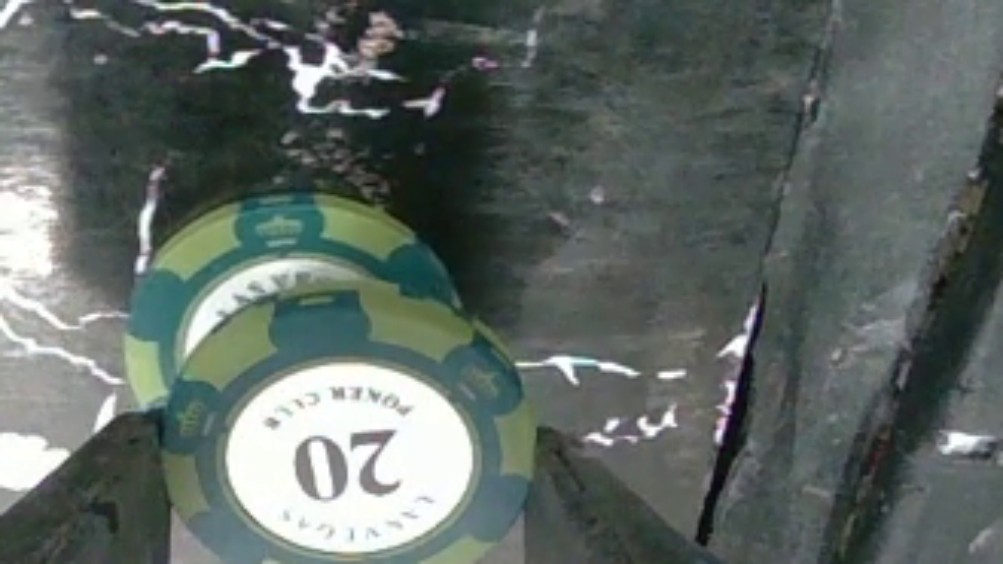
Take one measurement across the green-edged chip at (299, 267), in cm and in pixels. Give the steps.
True size ≈ 3.3 cm
Endpoints: (129, 325), (410, 231)
Apparent size = √((410 − 129)² + (325 − 231)²) = 296 px
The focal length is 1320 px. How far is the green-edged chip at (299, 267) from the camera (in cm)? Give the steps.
Distance from the camera = focal length × true size ÷ apparent size = 1320 × 3.3 ÷ 296 = 14.7 cm
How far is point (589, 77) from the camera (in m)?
0.143
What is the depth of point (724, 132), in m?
0.147
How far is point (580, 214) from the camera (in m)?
0.152
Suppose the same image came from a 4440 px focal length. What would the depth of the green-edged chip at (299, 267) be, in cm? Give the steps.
Distance from the camera = focal length × true size ÷ apparent size = 4440 × 3.3 ÷ 296 = 49.5 cm
